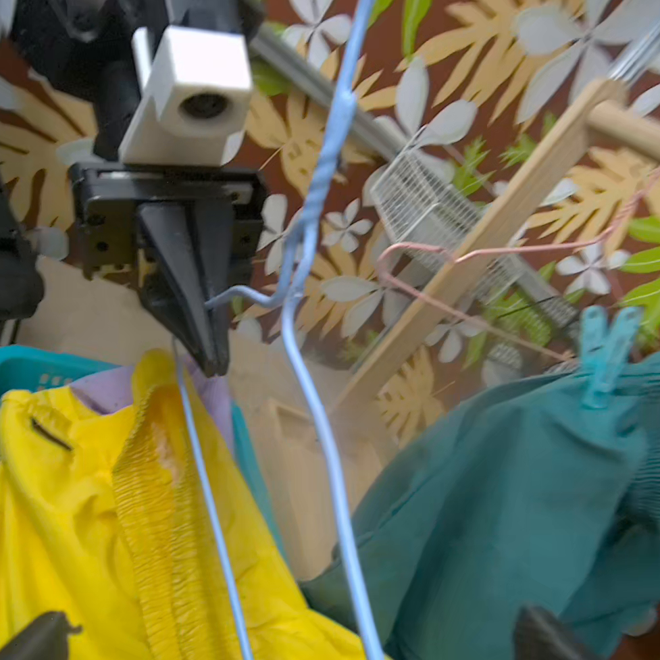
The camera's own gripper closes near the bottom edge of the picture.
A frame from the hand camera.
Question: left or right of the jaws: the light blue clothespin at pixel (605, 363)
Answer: right

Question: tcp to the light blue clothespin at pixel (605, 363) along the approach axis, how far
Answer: 17.3 centimeters

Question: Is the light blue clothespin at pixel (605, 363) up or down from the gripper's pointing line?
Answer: down

